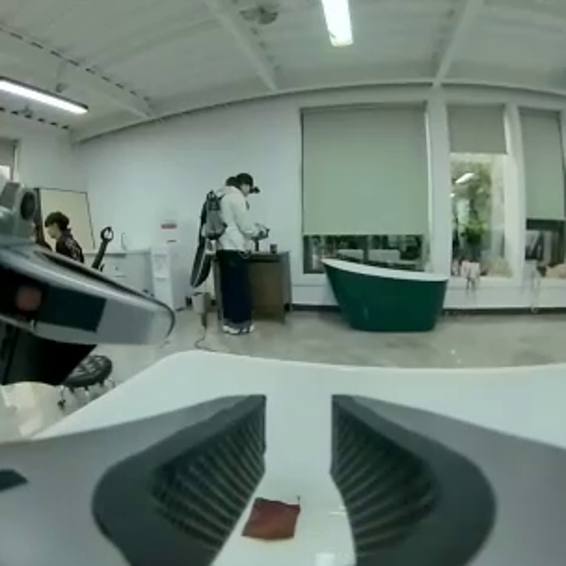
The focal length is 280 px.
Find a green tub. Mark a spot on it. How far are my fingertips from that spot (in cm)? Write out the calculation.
Where the fingertips would meet: at (279, 388), depth ≈ 10.7 cm
Green tub: at (378, 298), depth ≈ 252.8 cm
Ahead = object depth - fingertip depth = 252.8 - 10.7 = 242.1 cm
Right of the fingertips ≈ 76.4 cm
Down from the fingertips ≈ 34.2 cm
Total distance = √(ahead² + right² + down²) = √(242.1² + 76.4² + 34.2²) = 256.2 cm
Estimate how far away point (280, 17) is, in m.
2.037
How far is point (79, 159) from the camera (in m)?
3.961
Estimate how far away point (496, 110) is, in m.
2.796
